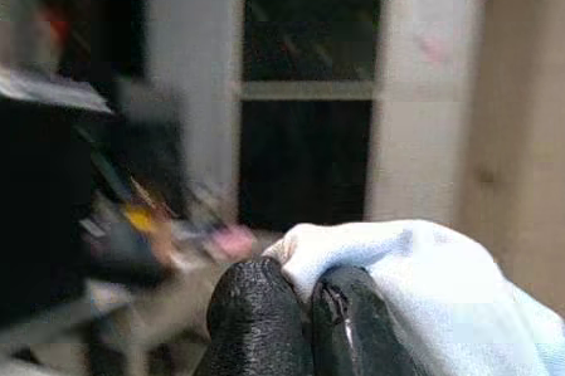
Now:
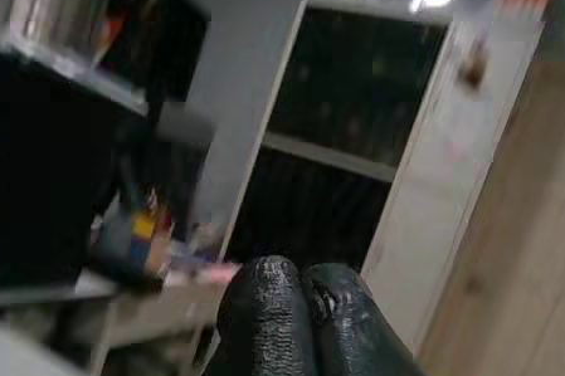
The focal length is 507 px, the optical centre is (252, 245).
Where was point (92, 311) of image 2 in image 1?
[115, 318]
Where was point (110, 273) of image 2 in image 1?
[115, 277]
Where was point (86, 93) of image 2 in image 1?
[41, 109]
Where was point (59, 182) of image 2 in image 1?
[40, 205]
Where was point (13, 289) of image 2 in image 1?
[30, 322]
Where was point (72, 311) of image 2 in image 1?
[95, 323]
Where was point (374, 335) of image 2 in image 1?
on the gripper
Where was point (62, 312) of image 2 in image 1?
[86, 328]
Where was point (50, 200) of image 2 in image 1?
[37, 225]
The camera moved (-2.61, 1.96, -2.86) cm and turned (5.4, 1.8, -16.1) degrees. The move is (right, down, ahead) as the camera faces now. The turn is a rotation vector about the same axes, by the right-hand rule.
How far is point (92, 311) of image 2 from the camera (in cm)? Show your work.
In image 1: (115, 318)
Lens distortion: small
Without the rotation = (115, 318) rotated by (-5.4, -1.8, 16.1) degrees = (74, 323)
Disparity in x = 74 − 92 = -18 px
Pixels from centre = 74 − 252 = -178 px
Depth = (focal length × move right − pixels from centre × move ahead) ÷ disparity = (507 × (-2.61) − (-178) × (-2.86)) ÷ (-18) = (-1323.27 − 509.08) ÷ (-18) = -1832.35 ÷ (-18) = 101.8 cm
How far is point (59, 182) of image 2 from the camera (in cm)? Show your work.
In image 1: (40, 205)
Lens distortion: small
Without the rotation = (40, 205) rotated by (-5.4, -1.8, 16.1) degrees = (36, 192)
Disparity in x = 36 − 59 = -23 px
Pixels from centre = 36 − 252 = -216 px
Depth = (focal length × move right − pixels from centre × move ahead) ÷ disparity = (507 × (-2.61) − (-216) × (-2.86)) ÷ (-23) = (-1323.27 − 617.76) ÷ (-23) = -1941.03 ÷ (-23) = 84.4 cm
